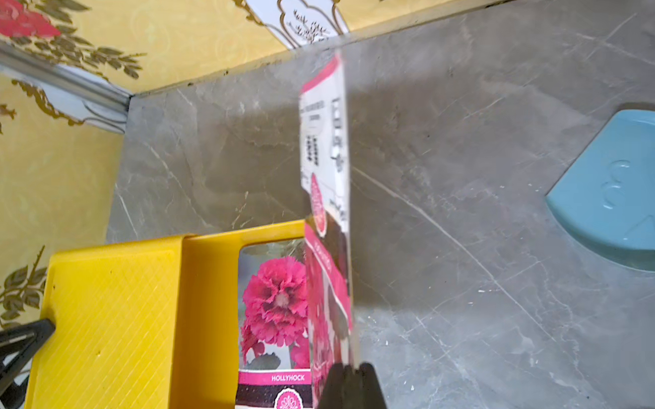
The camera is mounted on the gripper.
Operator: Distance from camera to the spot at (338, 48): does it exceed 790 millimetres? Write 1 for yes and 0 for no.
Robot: 0
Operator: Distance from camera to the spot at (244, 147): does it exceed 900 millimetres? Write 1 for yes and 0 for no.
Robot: 0
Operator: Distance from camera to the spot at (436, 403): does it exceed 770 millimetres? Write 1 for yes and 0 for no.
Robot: 0
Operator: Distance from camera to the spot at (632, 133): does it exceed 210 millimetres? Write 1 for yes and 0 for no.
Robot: 1
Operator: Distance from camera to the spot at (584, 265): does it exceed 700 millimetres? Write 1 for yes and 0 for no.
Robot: 0
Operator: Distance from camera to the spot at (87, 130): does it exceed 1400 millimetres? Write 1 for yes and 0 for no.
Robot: 0
